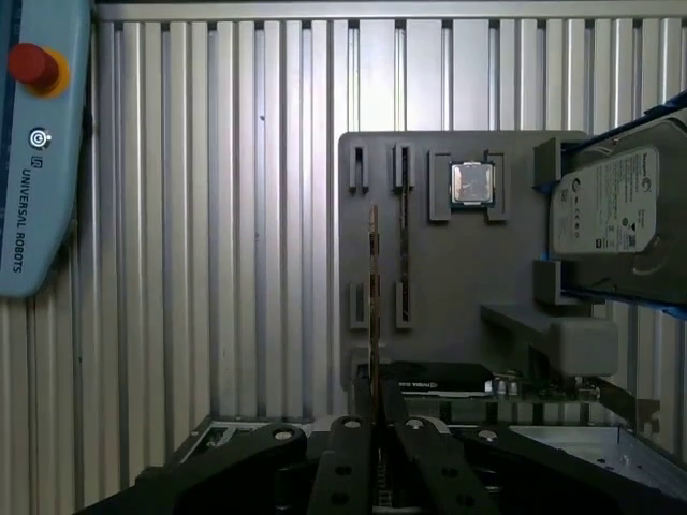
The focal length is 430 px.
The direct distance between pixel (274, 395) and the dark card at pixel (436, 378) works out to 15 cm.
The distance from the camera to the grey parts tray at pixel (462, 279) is 35 cm.
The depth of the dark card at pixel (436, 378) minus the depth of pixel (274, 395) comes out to -7 cm.
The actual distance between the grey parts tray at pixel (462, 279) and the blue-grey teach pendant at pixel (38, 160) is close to 34 cm.
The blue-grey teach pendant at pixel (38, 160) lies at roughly 32 cm from the camera.
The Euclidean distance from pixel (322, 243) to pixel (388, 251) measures 5 cm.
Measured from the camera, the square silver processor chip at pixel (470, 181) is 33 cm away.
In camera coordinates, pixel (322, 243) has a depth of 36 cm.
